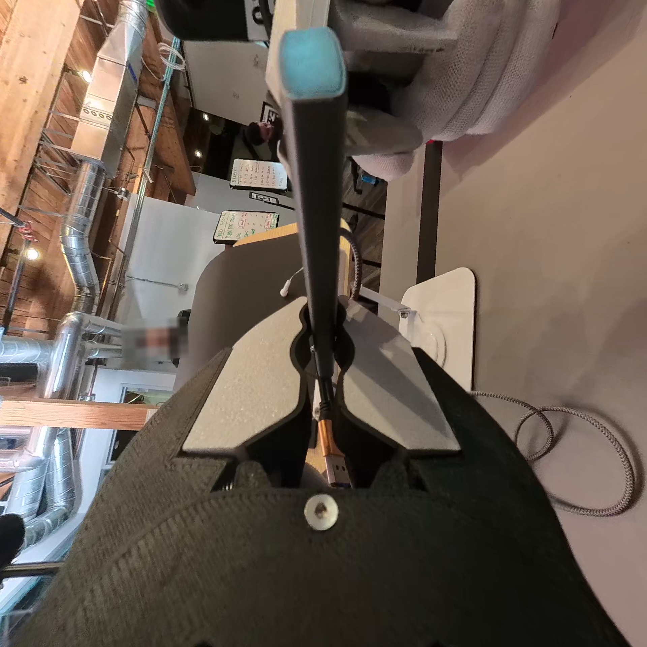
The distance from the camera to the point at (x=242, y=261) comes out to 1.5 ft.
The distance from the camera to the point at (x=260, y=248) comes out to 1.4 ft.
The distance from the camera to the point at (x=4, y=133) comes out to 7.6 ft.
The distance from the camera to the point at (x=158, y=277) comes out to 13.9 ft.
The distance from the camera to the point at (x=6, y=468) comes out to 7.1 ft.
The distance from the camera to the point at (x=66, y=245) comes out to 8.6 ft.
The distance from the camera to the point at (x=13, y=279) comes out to 7.3 ft.
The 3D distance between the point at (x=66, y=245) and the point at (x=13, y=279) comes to 1.8 ft.
